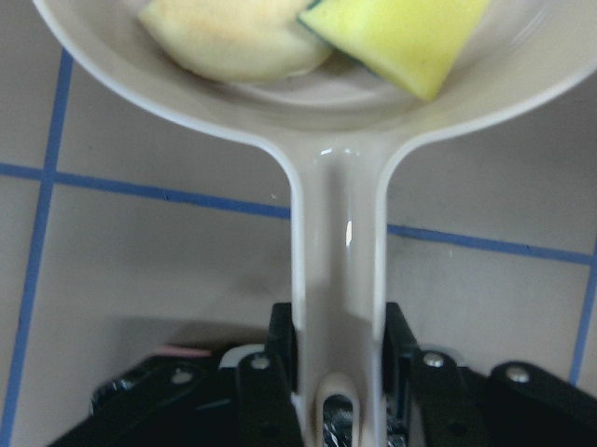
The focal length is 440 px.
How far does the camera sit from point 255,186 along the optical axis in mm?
352

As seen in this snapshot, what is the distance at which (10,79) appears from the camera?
340 millimetres

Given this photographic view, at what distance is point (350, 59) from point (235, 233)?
7.72 inches

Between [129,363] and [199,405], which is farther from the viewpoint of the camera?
[129,363]

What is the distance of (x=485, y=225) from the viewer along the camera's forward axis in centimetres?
37.7

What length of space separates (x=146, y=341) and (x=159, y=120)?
0.178 m

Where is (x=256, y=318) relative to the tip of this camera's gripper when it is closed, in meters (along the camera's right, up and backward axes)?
(-0.053, -0.041, -0.201)

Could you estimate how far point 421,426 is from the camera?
0.091 metres

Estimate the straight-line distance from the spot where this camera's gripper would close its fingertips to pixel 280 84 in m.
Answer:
0.110

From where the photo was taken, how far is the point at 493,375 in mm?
109

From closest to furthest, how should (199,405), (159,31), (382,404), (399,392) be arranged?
(199,405) → (399,392) → (382,404) → (159,31)

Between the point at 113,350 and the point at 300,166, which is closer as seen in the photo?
the point at 300,166

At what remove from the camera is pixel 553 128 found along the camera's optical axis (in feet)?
1.241

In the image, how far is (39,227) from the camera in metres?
0.333

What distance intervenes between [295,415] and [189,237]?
11.39 inches

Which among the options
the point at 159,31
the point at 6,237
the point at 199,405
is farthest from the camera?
the point at 6,237

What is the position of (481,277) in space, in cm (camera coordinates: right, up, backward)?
(15.3, -4.8, -37.9)

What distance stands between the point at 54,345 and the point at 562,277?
0.429 m

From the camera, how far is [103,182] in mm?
340

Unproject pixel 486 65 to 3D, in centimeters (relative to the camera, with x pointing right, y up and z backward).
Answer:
(7.8, 6.8, -18.8)

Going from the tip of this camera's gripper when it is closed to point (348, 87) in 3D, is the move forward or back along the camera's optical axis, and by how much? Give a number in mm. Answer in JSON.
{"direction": "forward", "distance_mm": 39}

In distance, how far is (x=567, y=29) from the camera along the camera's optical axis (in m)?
0.165

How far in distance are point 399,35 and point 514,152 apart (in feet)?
0.778

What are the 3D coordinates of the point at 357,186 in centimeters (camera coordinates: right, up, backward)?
(1.8, 1.3, -15.4)

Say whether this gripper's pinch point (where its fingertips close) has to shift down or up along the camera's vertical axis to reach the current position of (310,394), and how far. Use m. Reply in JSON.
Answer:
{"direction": "down", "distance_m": 0.020}

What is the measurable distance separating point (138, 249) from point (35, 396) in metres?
0.139

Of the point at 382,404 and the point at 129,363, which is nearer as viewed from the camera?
the point at 382,404
